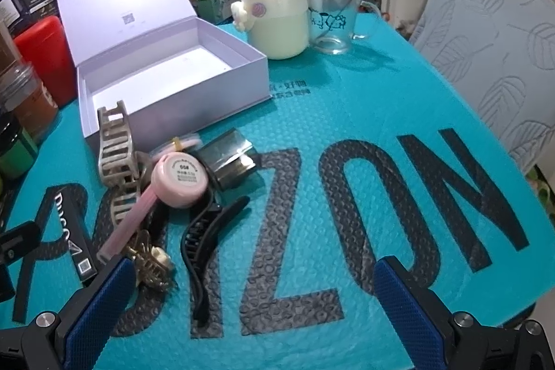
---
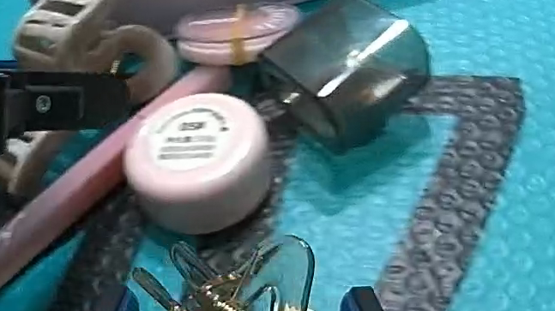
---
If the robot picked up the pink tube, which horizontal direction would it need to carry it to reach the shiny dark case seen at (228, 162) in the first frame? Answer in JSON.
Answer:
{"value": "right"}
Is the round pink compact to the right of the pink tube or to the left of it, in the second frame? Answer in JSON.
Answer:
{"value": "right"}
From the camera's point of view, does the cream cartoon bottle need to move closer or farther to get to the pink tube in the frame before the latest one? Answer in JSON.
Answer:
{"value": "closer"}
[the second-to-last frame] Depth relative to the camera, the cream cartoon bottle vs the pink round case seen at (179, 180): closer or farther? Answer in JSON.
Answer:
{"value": "farther"}
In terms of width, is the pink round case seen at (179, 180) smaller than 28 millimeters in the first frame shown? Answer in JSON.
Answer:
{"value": false}
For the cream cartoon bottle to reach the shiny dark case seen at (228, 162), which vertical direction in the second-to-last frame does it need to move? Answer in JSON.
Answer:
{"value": "down"}
